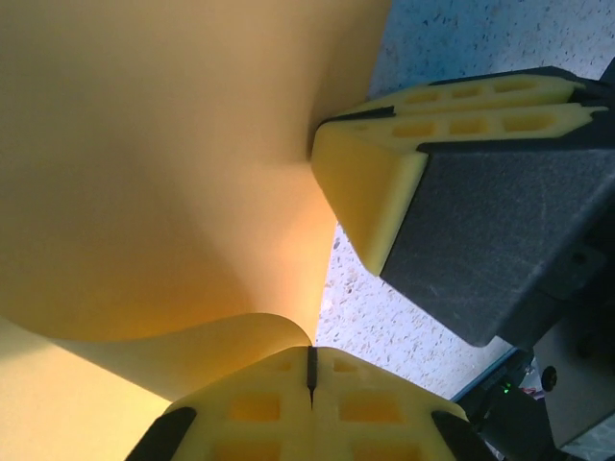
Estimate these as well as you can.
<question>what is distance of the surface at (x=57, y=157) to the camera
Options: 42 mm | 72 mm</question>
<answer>72 mm</answer>
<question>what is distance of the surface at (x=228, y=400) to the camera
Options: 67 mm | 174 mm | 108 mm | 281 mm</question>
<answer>67 mm</answer>
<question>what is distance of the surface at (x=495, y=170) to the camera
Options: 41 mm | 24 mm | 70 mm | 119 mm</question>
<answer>70 mm</answer>
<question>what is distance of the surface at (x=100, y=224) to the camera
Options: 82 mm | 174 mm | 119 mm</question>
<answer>82 mm</answer>
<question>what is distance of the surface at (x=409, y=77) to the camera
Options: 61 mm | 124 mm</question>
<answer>124 mm</answer>
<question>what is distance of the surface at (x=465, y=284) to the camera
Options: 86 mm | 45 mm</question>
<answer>86 mm</answer>
